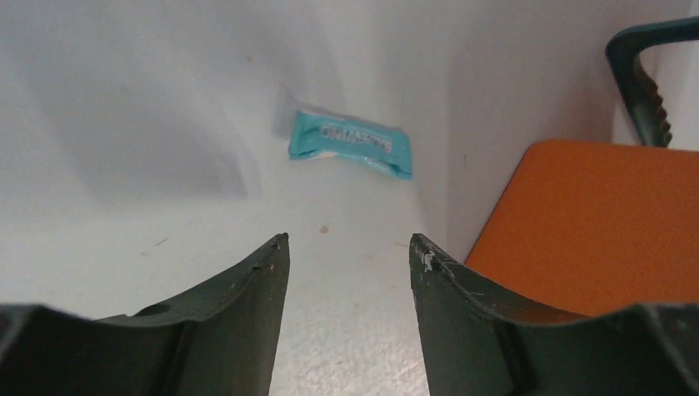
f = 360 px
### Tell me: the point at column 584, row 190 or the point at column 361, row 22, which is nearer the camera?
the point at column 361, row 22

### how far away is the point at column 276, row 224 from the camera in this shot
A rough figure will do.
167 mm

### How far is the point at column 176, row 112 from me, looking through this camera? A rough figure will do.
133 mm

